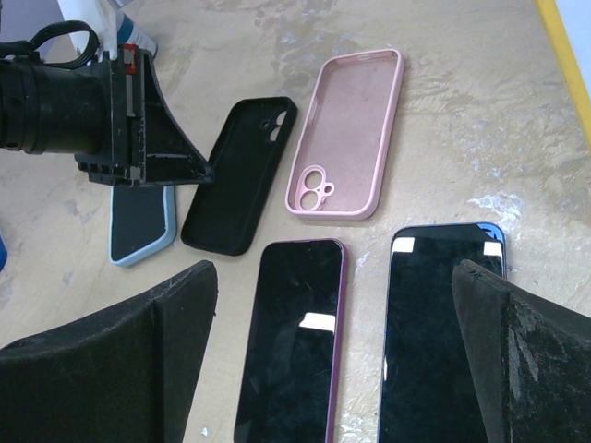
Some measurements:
Of the spot at pixel (402, 356) and the spot at pixel (291, 141), the one nearer the lens is the spot at pixel (402, 356).
A string stretched from the spot at pixel (402, 356) to the spot at pixel (382, 257) would measure 6.8 cm.
Checking the spot at pixel (244, 329) against the spot at pixel (380, 18), the farther from the camera turns out to be the spot at pixel (380, 18).
Measured point to point, the spot at pixel (291, 141) and the spot at pixel (380, 18) are 13.9 cm apart.
Looking through the camera, the spot at pixel (382, 257) is about 26.9 cm away.
Of the two, the spot at pixel (454, 192) and the spot at pixel (570, 73), the one nearest the camera is the spot at pixel (570, 73).
